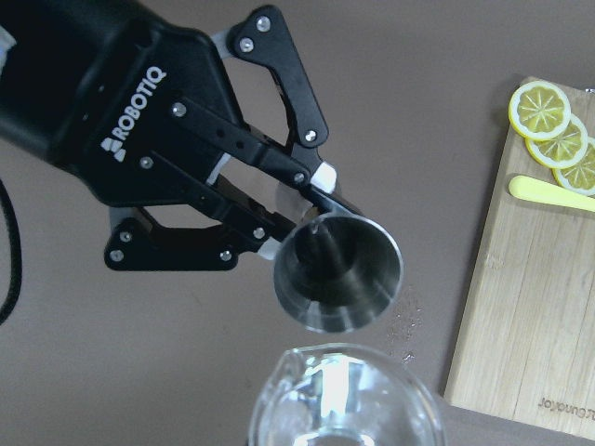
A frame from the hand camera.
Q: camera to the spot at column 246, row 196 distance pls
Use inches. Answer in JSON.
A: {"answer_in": 8.6}
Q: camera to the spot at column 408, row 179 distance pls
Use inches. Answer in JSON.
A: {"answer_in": 17.0}
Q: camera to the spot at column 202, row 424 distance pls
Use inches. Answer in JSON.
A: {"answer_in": 16.5}
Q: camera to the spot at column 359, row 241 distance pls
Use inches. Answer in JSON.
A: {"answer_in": 7.3}
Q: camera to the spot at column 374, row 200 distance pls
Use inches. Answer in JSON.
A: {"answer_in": 17.0}
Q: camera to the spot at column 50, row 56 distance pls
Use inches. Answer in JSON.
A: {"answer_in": 6.1}
